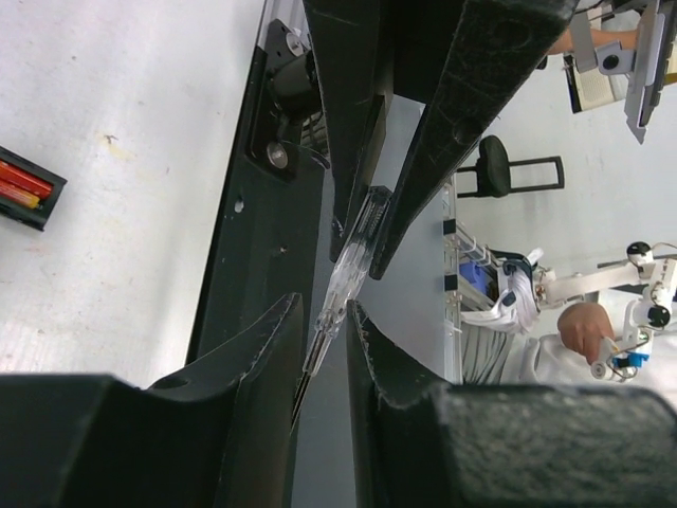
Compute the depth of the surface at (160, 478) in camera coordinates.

I'd say 44 millimeters.

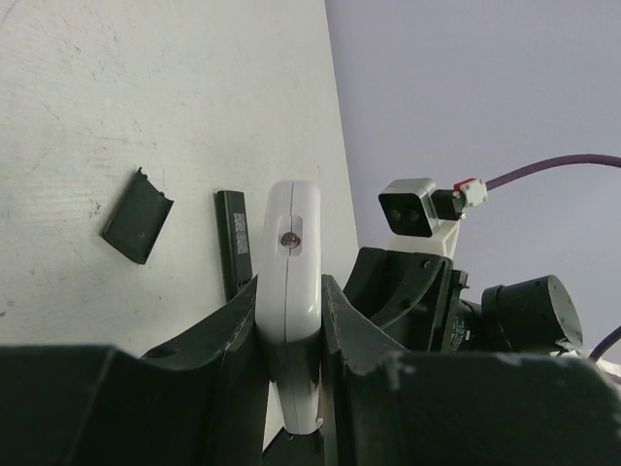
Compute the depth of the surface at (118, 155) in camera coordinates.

I'd say 270 millimeters.

